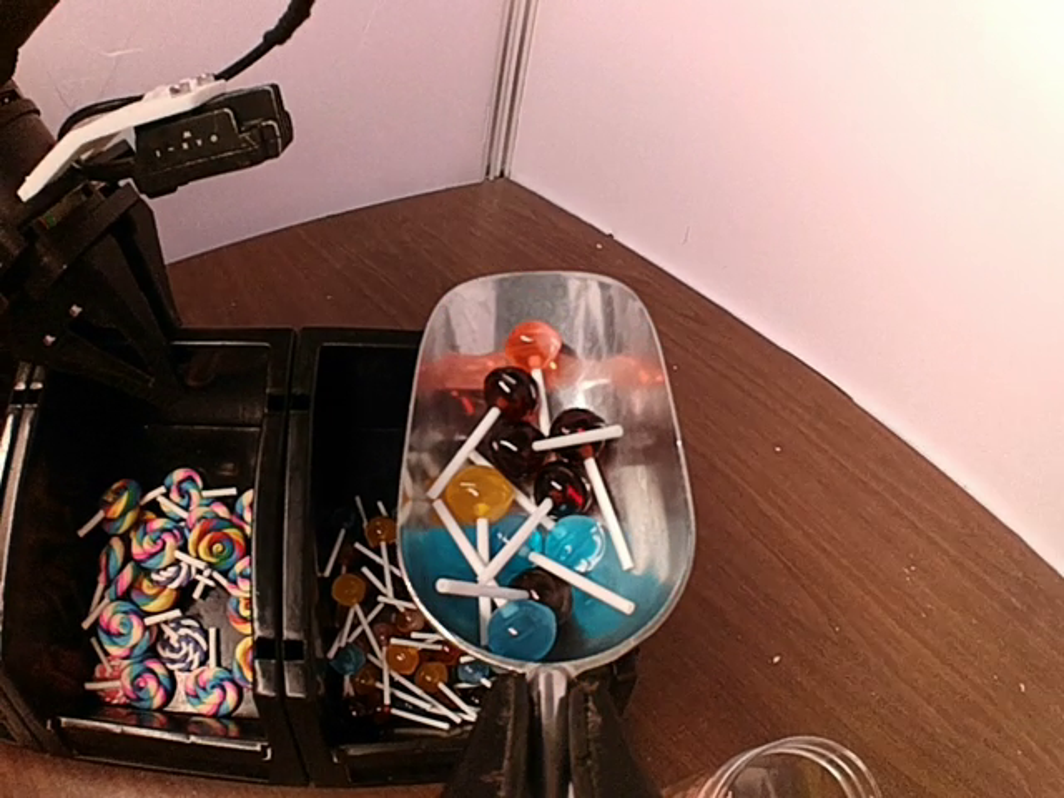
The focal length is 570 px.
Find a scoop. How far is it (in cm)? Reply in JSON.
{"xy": [607, 369], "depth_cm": 13.7}
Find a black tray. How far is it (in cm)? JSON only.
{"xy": [87, 436], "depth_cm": 20.2}
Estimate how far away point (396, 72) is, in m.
0.579
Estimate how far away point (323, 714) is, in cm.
16.1
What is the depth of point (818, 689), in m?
0.269
